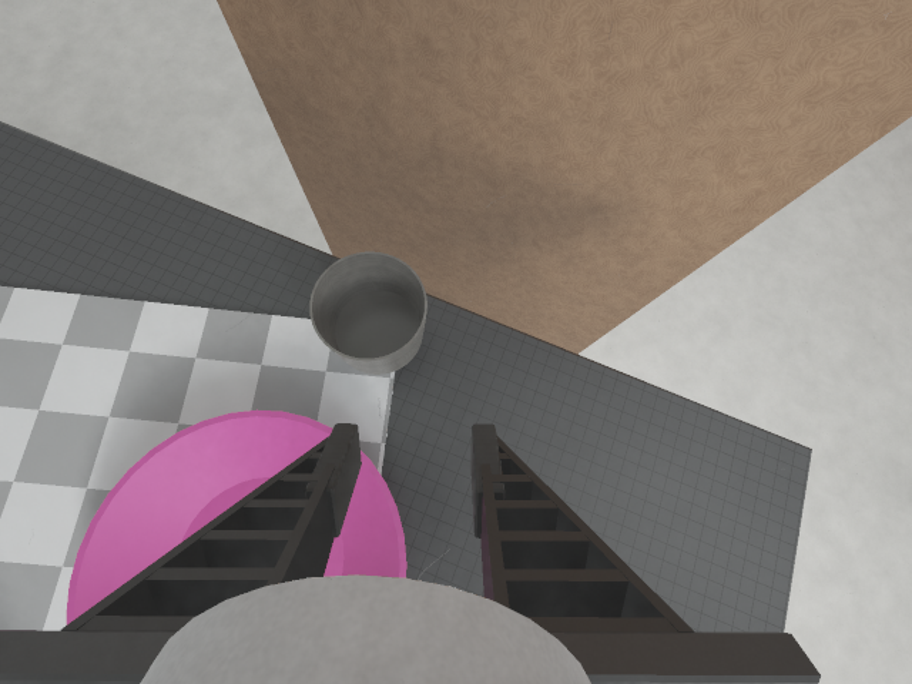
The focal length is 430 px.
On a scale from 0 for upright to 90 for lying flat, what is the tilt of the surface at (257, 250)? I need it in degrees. ~90 deg
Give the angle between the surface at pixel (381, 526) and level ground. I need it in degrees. ~39 deg
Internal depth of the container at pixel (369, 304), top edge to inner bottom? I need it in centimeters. ~4.1 centimetres
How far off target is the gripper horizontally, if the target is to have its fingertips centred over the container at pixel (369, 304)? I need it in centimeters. ~7.1 centimetres
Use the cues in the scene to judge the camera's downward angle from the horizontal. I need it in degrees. ~74 deg
